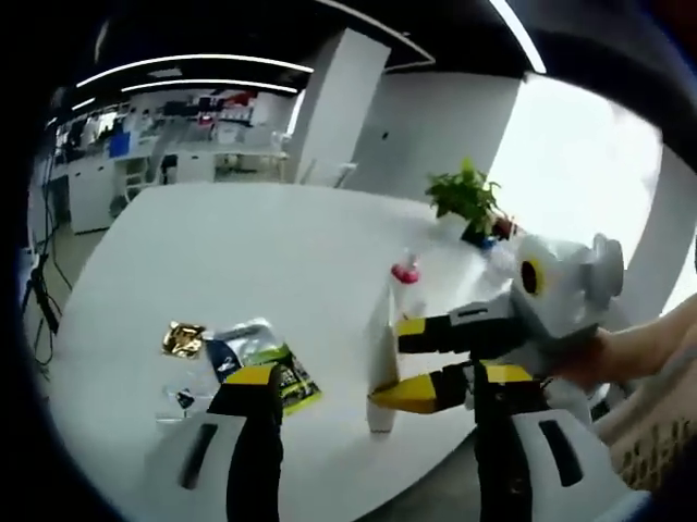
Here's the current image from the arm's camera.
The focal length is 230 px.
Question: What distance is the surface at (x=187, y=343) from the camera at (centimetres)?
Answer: 24.2

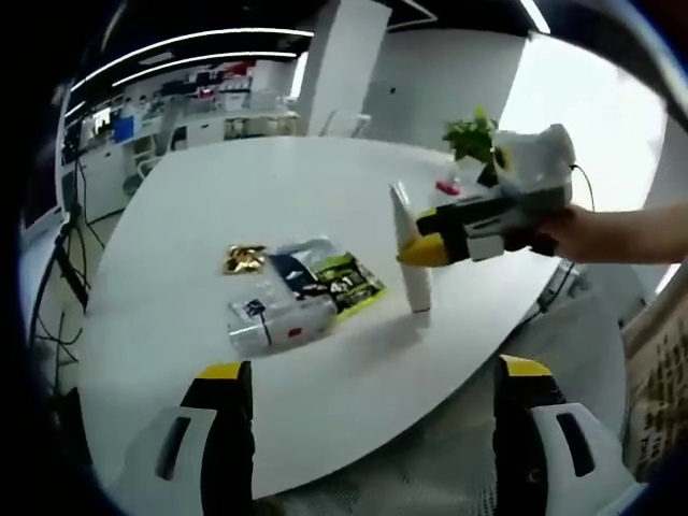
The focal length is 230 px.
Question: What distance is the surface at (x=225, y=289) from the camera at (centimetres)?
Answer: 26.3

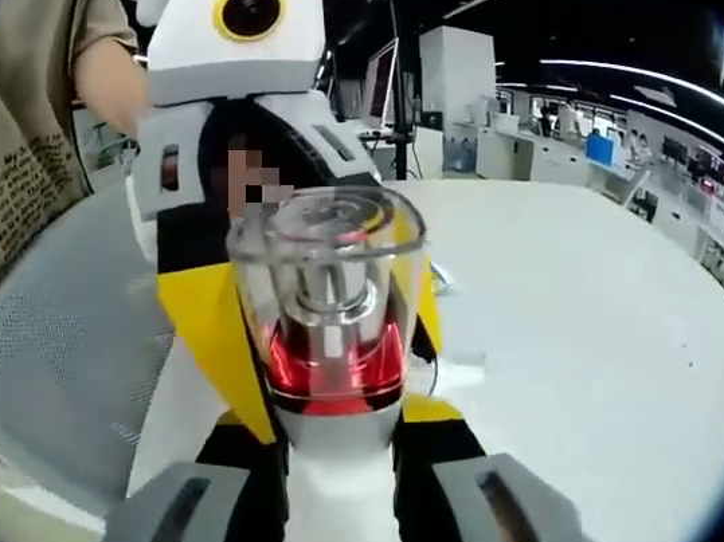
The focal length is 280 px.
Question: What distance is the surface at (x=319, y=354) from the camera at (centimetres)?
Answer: 6.0

